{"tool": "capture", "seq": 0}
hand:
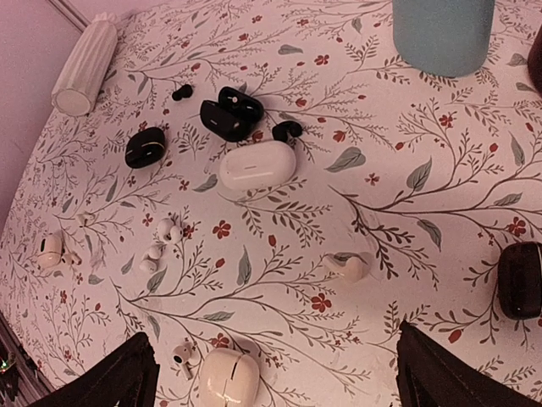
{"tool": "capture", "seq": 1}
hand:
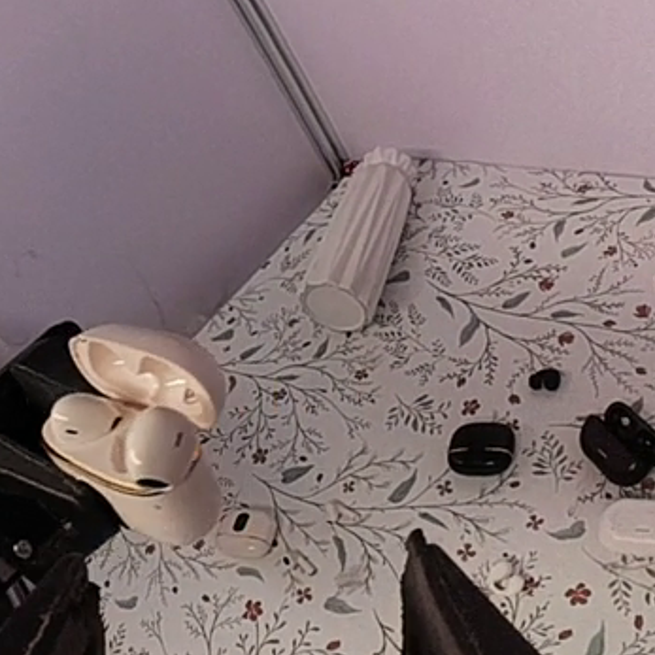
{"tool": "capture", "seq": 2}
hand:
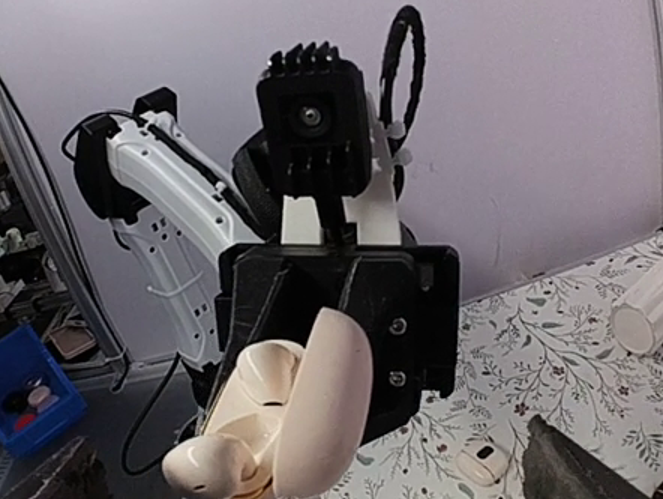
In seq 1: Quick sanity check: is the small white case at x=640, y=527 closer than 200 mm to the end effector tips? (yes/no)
no

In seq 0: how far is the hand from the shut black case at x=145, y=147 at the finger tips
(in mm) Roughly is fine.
From the fingertips, the distance to the shut black case at x=145, y=147 comes to 266 mm.

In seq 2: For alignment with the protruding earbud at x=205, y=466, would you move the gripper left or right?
With the gripper as reference, the protruding earbud at x=205, y=466 sits to the left.

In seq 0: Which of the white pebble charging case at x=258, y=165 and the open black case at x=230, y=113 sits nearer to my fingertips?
If you compare the white pebble charging case at x=258, y=165 and the open black case at x=230, y=113, the one nearest the gripper jaws is the white pebble charging case.

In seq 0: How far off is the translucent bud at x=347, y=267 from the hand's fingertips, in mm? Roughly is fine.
Distance from the fingertips to the translucent bud at x=347, y=267: 106 mm.

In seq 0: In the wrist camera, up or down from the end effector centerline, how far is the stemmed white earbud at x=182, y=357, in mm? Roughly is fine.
In the end effector frame, the vertical misalignment between the approach axis and the stemmed white earbud at x=182, y=357 is 114 mm down.

